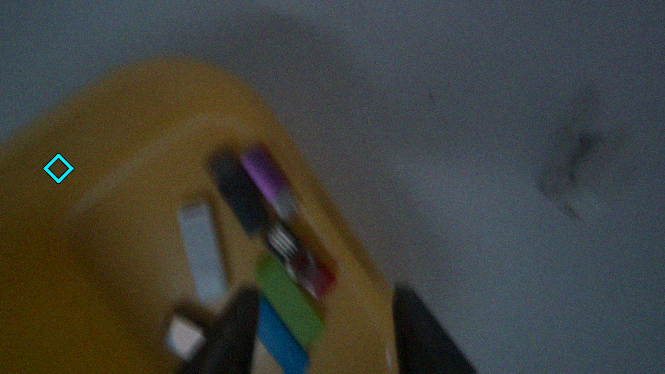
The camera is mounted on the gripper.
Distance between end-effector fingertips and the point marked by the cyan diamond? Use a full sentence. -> The Euclidean distance from the gripper fingertips to the point marked by the cyan diamond is 6.2 inches.
